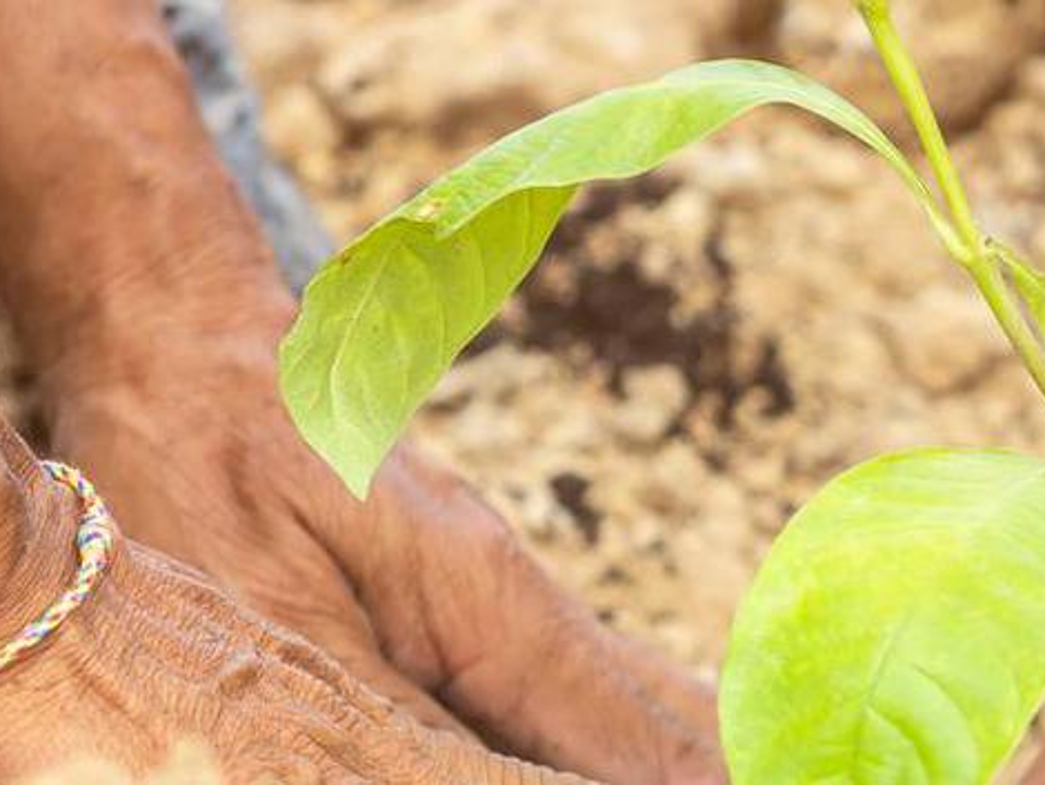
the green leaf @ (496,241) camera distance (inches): 29.2
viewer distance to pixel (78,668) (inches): 33.1
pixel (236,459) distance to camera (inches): 40.0
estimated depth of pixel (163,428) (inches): 40.2
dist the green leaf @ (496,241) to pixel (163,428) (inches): 12.0
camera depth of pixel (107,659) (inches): 33.2
